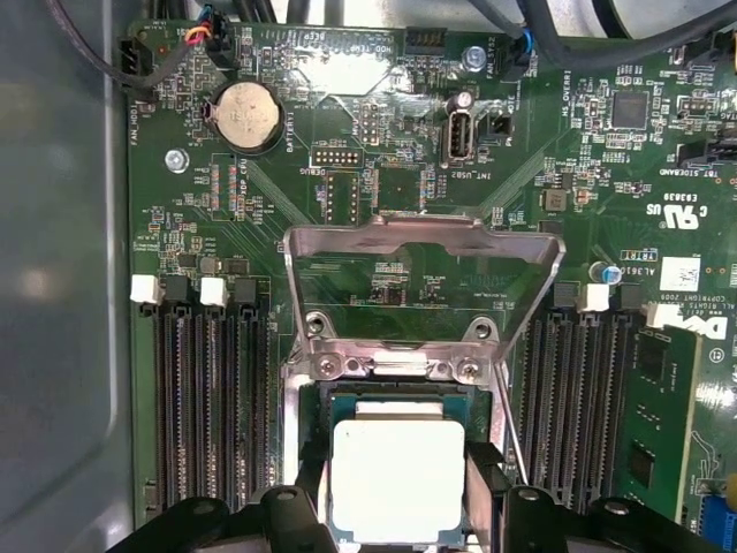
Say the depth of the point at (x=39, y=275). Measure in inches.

Roughly 4.5 in.

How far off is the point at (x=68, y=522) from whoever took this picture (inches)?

Roughly 5.1 in.

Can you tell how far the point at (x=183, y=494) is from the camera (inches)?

Roughly 6.3 in.

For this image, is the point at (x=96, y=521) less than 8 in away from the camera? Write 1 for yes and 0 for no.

1

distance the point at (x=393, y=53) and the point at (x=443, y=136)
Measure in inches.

Roughly 1.2 in.

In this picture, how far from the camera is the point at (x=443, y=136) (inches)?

Roughly 5.8 in.

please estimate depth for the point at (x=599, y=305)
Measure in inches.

Roughly 5.4 in.

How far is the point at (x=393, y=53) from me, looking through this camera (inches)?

Roughly 5.8 in.

